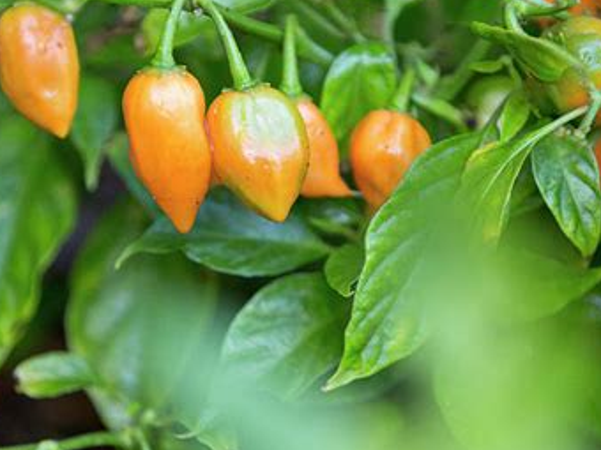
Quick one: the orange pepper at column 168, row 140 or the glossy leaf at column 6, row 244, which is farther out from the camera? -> The glossy leaf.
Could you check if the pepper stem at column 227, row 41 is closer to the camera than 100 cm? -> Yes.
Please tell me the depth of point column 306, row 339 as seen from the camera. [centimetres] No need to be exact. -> 57 cm.
